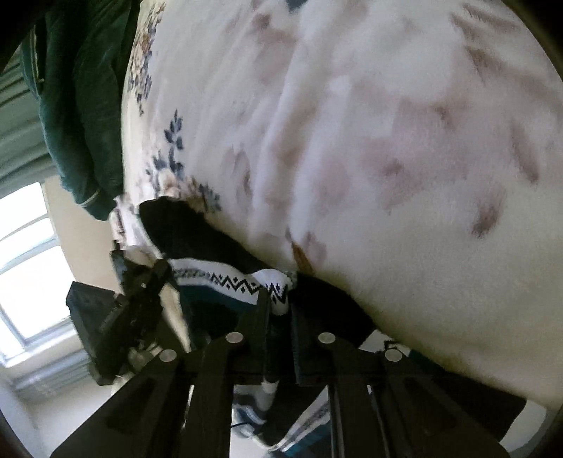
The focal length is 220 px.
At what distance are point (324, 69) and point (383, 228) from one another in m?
0.08

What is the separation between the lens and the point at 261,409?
5.20 inches

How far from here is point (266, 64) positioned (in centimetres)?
10.4

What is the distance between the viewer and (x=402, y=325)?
0.10 metres

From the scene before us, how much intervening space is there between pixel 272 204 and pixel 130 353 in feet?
0.60

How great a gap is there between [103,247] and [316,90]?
1585 mm

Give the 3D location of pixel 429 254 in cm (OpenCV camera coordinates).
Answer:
(6.6, 0.5, 7.8)

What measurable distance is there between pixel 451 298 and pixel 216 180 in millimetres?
184

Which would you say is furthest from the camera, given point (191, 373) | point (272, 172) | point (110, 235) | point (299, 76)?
point (110, 235)

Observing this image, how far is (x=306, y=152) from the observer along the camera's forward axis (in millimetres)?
109

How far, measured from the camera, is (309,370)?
0.210 feet

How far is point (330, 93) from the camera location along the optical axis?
0.284 feet

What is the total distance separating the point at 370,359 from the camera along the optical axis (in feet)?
0.22

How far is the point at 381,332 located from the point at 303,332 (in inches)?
2.02

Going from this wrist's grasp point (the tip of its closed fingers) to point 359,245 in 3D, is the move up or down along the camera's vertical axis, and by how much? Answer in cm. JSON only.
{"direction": "up", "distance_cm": 3.5}

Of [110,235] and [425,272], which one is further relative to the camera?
[110,235]

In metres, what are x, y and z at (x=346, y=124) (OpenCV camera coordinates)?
(0.032, -0.054, 0.087)

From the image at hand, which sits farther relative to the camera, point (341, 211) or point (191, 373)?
point (341, 211)

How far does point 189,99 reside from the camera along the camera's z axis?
0.17 meters

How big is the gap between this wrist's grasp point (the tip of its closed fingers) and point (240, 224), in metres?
0.07

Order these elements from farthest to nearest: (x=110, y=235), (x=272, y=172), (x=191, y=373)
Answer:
(x=110, y=235)
(x=272, y=172)
(x=191, y=373)

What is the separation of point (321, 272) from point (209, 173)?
5.07 inches

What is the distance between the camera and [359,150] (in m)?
0.09

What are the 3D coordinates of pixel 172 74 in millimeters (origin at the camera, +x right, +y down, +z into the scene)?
(-126, -203, 185)

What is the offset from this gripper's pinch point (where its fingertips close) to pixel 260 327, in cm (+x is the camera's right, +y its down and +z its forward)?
(-0.8, 0.0, -4.3)

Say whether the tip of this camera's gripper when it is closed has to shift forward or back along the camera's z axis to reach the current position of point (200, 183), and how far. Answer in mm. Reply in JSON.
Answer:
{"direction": "forward", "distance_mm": 70}

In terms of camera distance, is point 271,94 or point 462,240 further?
point 271,94
